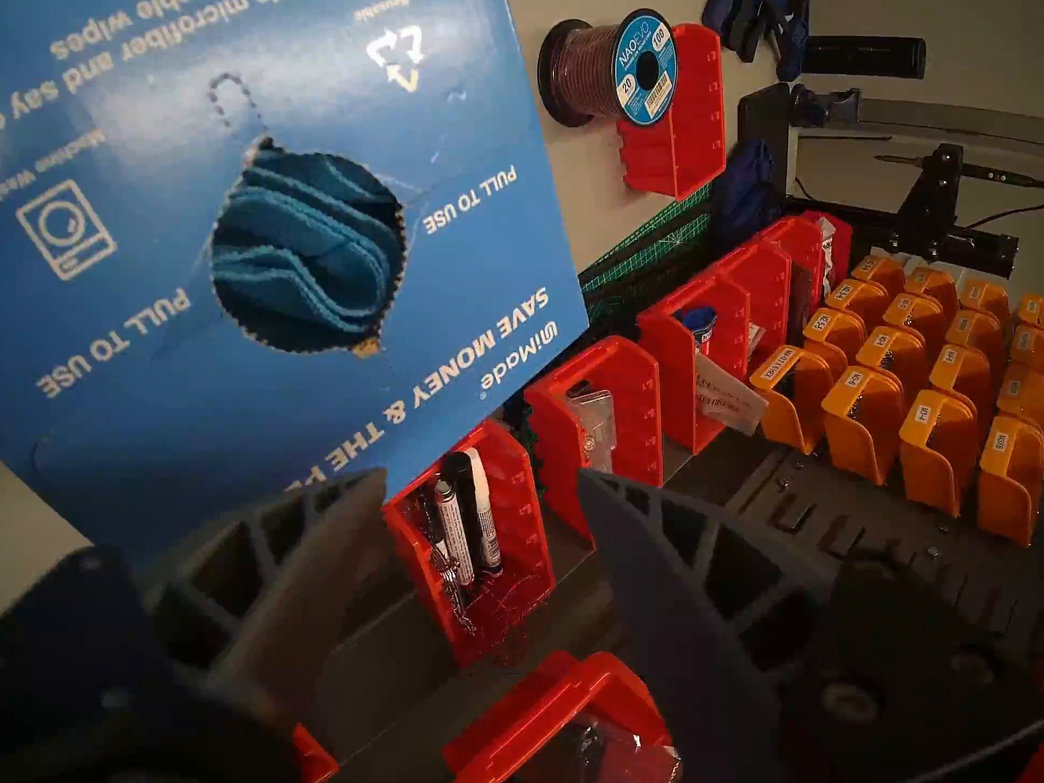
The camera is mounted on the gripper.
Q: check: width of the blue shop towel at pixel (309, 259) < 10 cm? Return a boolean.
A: true
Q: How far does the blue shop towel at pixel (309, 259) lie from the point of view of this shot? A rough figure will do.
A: 6 in
